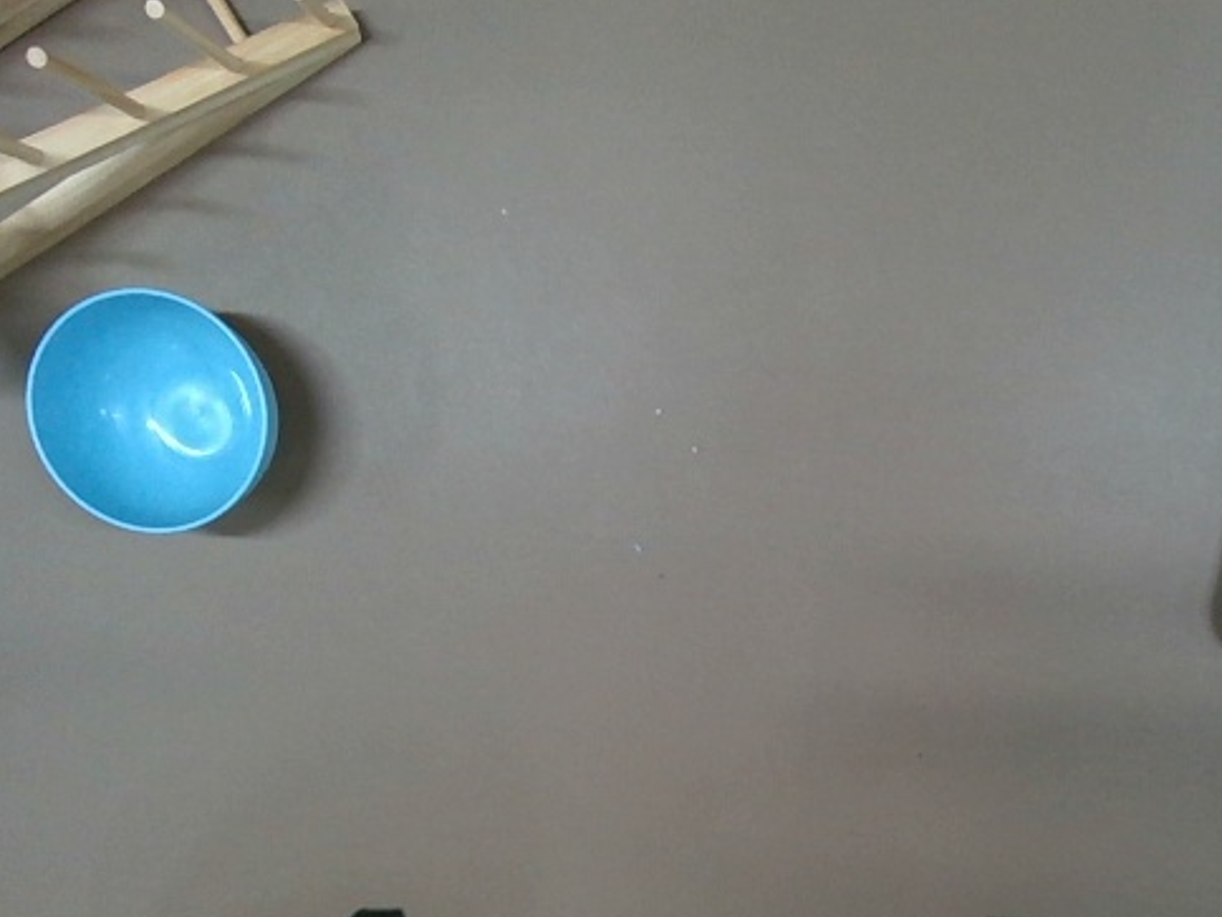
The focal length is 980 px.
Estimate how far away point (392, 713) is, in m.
0.626
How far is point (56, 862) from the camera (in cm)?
63.5
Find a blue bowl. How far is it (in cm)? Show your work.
Position in the image: (150, 395)
Edge pixels: (67, 491), (230, 329)
Span in pixels = √((230 − 67)² + (491 − 329)²) = 230 px
Actual span ≈ 13.4 cm
Depth = focal length × actual span ÷ span in pixels = 980 × 13.4 ÷ 230 = 57.1 cm
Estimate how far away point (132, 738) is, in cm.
62.4
